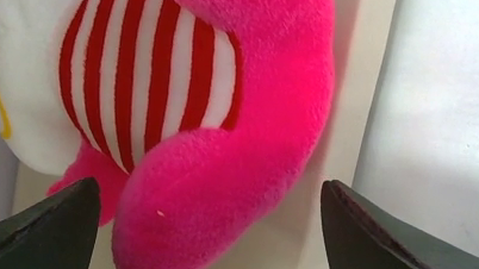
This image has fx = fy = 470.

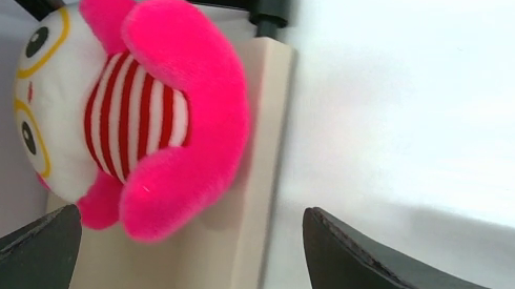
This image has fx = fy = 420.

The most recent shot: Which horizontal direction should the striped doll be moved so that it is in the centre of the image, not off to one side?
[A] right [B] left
[A]
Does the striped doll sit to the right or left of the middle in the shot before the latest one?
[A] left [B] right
[A]
